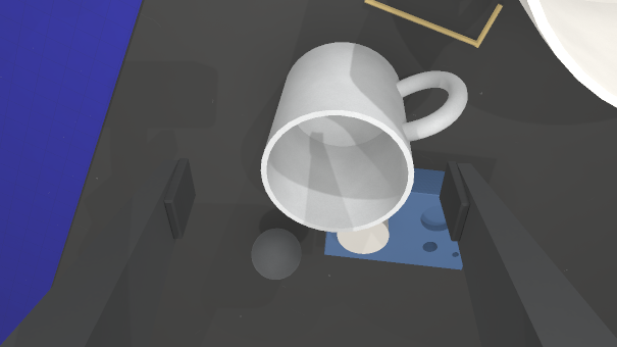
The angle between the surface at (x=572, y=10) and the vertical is 9 degrees.
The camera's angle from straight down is 38 degrees.
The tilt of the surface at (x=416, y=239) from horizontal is 0 degrees.
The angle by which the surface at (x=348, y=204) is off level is 90 degrees.
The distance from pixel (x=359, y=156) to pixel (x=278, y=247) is 10 cm.
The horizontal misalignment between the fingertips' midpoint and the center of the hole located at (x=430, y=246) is 19 cm.
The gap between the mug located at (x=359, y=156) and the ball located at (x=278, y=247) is 8 cm.
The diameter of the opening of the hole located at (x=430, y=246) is 1 cm.
